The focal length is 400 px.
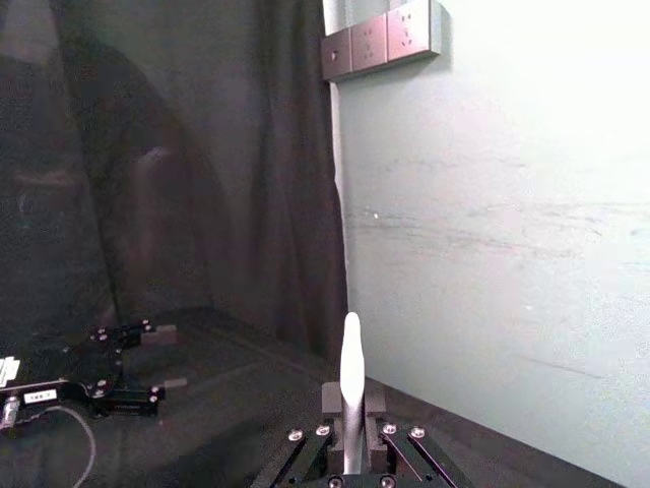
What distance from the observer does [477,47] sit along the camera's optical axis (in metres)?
0.667

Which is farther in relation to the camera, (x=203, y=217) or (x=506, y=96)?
(x=203, y=217)

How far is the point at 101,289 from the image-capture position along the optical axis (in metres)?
0.772

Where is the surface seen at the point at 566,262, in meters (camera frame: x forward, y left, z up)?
(0.625, -0.381, -0.028)

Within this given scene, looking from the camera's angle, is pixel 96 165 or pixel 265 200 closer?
pixel 96 165

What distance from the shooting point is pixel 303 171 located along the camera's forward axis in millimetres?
893

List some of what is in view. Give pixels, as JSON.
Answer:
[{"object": "handle", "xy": [350, 371]}]

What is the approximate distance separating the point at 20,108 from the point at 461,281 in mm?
819

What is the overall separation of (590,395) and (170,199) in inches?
32.69

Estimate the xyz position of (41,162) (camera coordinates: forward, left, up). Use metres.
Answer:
(0.678, 0.485, 0.142)

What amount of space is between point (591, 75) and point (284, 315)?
735 millimetres

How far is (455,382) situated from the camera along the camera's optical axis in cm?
79.9

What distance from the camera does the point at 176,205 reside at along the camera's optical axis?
32.48 inches

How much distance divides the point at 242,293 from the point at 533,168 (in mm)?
635

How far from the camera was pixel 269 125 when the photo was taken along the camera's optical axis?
0.864 m

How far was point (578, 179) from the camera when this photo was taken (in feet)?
1.953

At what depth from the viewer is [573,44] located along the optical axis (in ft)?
1.881
